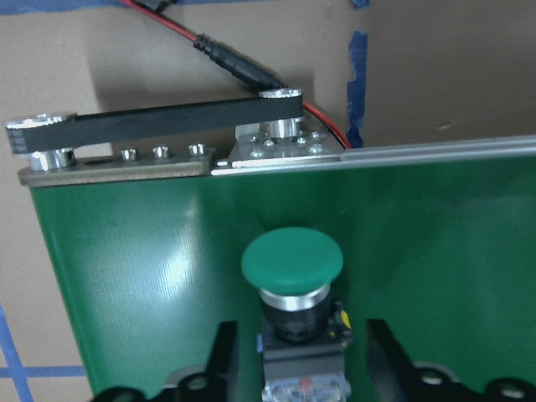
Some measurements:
in-plane offset from the gripper axis to the green button:
1 centimetre to the left / 4 centimetres up.
the green button camera distance:
14 centimetres.
